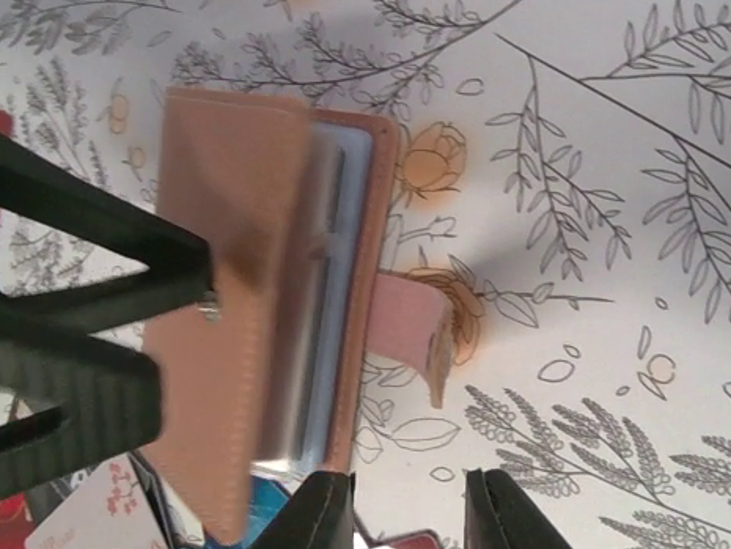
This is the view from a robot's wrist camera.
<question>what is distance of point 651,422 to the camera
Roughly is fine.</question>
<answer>142 millimeters</answer>
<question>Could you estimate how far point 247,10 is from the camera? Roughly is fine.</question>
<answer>203 millimeters</answer>
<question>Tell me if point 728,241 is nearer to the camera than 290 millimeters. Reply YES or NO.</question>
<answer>YES</answer>
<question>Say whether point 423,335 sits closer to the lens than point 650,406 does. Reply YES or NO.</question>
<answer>NO</answer>
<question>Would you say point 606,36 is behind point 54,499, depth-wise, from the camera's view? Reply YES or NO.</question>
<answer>NO</answer>
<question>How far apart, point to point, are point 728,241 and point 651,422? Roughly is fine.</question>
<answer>42 millimeters</answer>
